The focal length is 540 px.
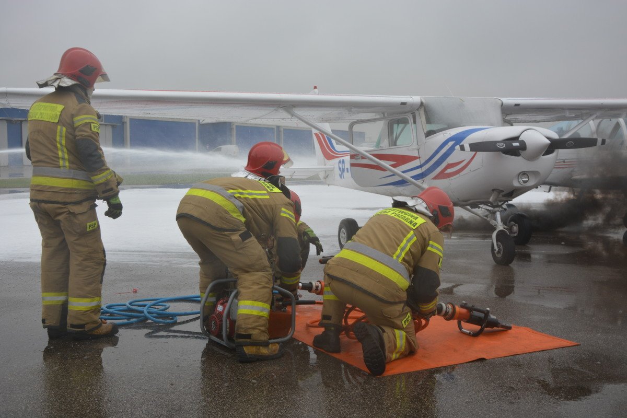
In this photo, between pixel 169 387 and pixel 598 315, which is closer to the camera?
pixel 169 387

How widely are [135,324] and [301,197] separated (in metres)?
16.1

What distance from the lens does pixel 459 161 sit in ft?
27.4

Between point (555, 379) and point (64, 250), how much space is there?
3.78m

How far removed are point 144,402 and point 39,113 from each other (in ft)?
8.30

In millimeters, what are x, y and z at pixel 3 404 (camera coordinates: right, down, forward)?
(-1757, 1107, 3062)

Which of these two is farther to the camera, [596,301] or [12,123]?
[12,123]

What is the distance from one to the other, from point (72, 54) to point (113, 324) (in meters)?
2.24

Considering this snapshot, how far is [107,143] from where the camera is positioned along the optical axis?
38.3 metres

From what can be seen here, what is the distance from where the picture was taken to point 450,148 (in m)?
8.52

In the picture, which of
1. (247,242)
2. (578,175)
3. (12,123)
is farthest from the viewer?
(12,123)

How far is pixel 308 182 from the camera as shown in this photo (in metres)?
35.6

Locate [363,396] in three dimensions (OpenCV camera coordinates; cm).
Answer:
(30, 112, 321)

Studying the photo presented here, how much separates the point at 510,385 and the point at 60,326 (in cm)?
340

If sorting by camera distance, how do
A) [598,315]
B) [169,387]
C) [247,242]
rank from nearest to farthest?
[169,387], [247,242], [598,315]

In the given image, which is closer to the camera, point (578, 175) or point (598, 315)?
point (598, 315)

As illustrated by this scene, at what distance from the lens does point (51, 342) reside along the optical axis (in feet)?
13.9

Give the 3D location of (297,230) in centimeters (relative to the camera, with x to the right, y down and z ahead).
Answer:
(-14, 18, 468)

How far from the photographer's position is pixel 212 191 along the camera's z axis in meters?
4.01

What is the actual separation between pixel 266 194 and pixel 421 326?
162 centimetres

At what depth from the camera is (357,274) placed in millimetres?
3768

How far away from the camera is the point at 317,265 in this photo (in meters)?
7.51

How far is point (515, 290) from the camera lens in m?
6.09
